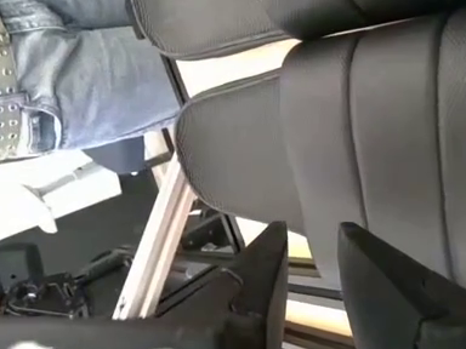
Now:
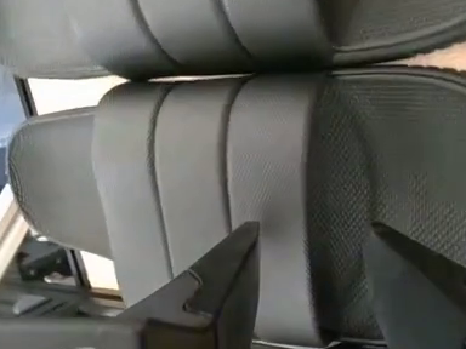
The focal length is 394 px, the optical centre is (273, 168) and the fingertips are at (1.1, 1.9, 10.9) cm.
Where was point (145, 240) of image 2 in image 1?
[334, 200]
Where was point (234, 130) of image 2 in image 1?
[445, 71]
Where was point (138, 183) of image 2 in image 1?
[331, 141]
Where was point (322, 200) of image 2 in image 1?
out of view
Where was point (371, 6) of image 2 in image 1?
out of view
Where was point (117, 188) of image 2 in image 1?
[307, 149]
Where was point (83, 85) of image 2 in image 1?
[234, 59]
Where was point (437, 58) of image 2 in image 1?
out of view
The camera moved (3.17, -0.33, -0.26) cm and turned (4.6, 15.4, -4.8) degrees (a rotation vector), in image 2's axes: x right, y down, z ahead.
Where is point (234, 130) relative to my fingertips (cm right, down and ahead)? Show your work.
In image 1: (445, 71)
Lens distortion: small
With the camera's turn undone = (445, 71) rotated by (-4.6, -15.4, 4.8) degrees = (334, 119)
Shift in x = 334 − 234 = 100 px
Pixels from centre = 334 − 273 = 61 px
Depth = (focal length × move right − pixels from centre × move ahead) ÷ shift = (394 × 3.17 − 61 × (-0.26)) ÷ 100 = (1248.98 − (-15.86)) ÷ 100 = 1264.84 ÷ 100 = 12.6 cm
Right of the camera = (x − centre x) × depth ÷ focal length = (234 − 273) × 12.6 ÷ 394 = -1.2 cm
Down from the camera = (y − centre y) × depth ÷ focal length = (130 − 168) × 12.6 ÷ 394 = -1.2 cm
Offset = (right, down, depth) − fingertips = (-1.2, -1.2, 12.6) − (1.1, 1.9, 10.9) = (-2.3, -3.1, 1.7) cm
Between the fingers? no
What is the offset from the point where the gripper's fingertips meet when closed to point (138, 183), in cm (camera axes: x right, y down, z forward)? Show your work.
In image 1: (331, 141)
Lens distortion: small
With the camera's turn undone = (331, 141) rotated by (-4.6, -15.4, 4.8) degrees = (225, 173)
Shift in x = 225 − 138 = 87 px
Pixels from centre = 225 − 273 = -48 px
Depth = (focal length × move right − pixels from centre × move ahead) ÷ shift = (394 × 3.17 − (-48) × (-0.26)) ÷ 87 = (1248.98 − 12.48) ÷ 87 = 1236.5 ÷ 87 = 14.2 cm
Right of the camera = (x − centre x) × depth ÷ focal length = (138 − 273) × 14.2 ÷ 394 = -4.9 cm
Down from the camera = (y − centre y) × depth ÷ focal length = (183 − 168) × 14.2 ÷ 394 = 0.5 cm
Offset = (right, down, depth) − fingertips = (-4.9, 0.5, 14.2) − (1.1, 1.9, 10.9) = (-6.0, -1.4, 3.3) cm
Between the fingers? no
